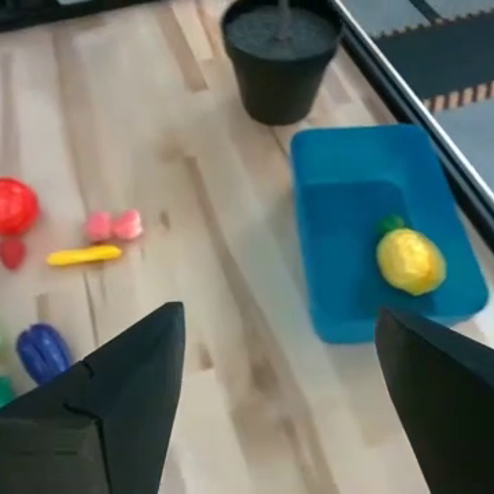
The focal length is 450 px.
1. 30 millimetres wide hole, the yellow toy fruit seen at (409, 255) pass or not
No
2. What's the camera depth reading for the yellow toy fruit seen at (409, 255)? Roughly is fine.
Roughly 357 millimetres
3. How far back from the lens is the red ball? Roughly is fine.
Roughly 395 millimetres
